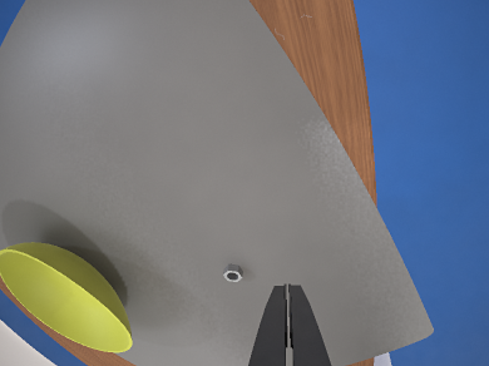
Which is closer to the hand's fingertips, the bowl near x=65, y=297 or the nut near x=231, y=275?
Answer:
The nut
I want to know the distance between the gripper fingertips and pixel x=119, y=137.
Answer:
~13.0 centimeters
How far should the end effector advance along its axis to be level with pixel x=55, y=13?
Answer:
~7.3 centimeters
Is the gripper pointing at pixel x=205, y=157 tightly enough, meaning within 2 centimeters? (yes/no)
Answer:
No
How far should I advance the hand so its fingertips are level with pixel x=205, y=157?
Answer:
~7.2 centimeters
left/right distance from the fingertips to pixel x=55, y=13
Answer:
Left by 13.1 centimeters
